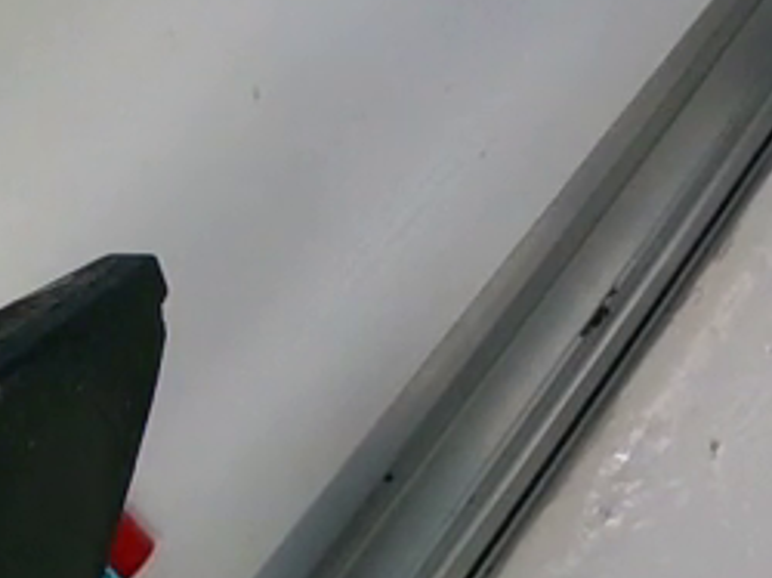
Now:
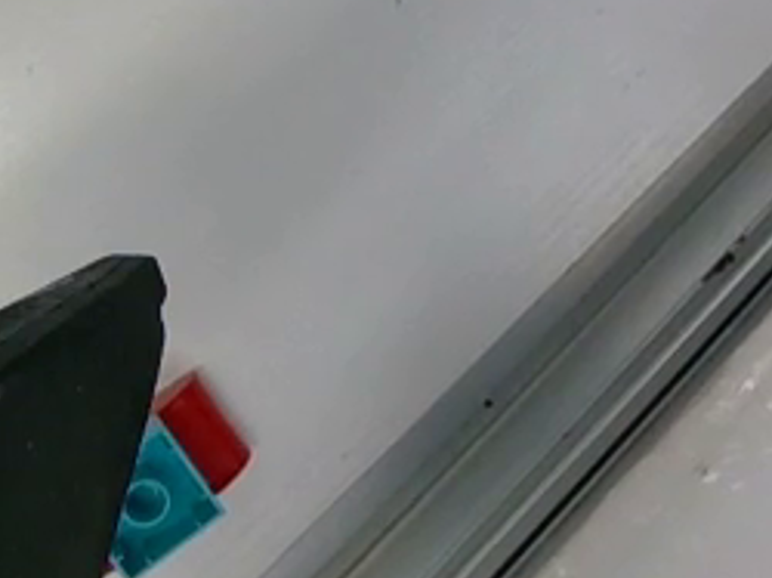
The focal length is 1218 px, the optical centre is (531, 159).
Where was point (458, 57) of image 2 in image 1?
[319, 141]
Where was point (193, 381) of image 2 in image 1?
hidden
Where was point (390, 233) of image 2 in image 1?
[272, 314]
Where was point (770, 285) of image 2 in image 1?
[647, 330]
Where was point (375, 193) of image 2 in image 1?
[253, 277]
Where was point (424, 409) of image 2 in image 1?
[326, 485]
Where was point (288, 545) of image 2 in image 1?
out of view
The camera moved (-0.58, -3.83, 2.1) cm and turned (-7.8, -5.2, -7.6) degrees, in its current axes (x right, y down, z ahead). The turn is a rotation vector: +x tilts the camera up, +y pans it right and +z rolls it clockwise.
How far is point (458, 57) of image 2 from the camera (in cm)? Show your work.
Match in image 1: (319, 141)
Lens distortion: small
Without the rotation = (319, 141) rotated by (7.8, 5.2, 7.6) degrees = (445, -45)
Shift in y = -45 - 57 = -102 px
Pixels from centre = -45 - 159 = -204 px
Depth = (focal length * move down - pixels from centre * move ahead) / shift = (1218 * (-3.83) - (-204) * 2.1) / (-102) = (-4664.94 - (-428.4)) / (-102) = -4236.54 / (-102) = 41.5 cm
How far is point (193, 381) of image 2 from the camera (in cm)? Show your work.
Match in image 1: hidden, so can't triangulate
Depth: about 37.1 cm
